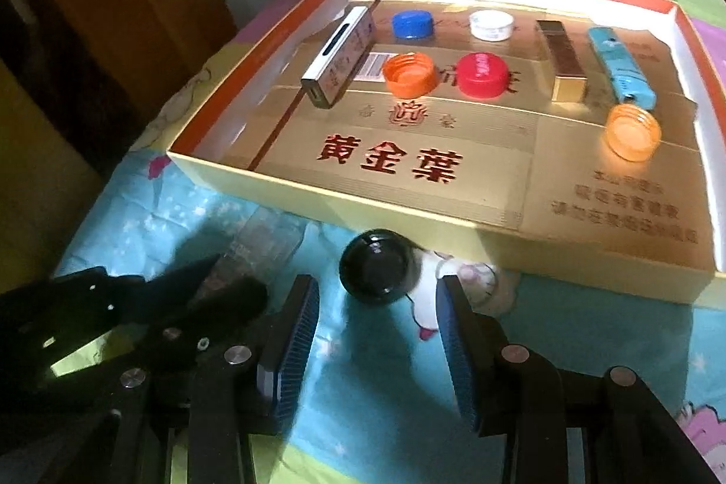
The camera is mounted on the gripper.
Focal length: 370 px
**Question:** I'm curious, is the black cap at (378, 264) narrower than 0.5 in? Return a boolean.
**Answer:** False

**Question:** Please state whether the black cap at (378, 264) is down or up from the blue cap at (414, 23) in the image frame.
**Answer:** Down.

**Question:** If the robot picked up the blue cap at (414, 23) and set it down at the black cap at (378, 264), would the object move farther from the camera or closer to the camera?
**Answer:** Closer.

